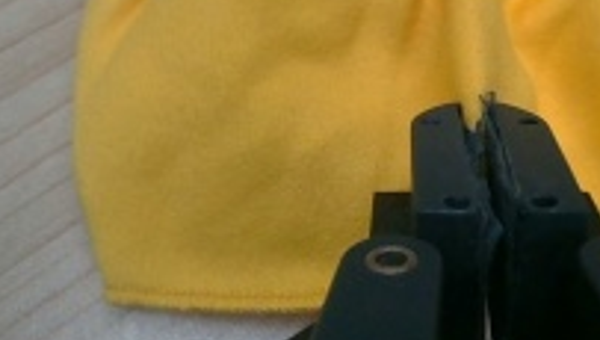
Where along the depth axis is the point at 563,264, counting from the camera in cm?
7.2 cm
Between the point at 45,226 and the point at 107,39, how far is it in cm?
3.9 cm
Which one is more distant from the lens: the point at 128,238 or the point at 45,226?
The point at 45,226
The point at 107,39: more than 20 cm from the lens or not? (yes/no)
No
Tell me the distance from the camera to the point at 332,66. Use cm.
11.8 cm
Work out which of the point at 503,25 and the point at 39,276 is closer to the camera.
The point at 503,25
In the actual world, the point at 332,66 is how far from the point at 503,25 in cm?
3.2 cm
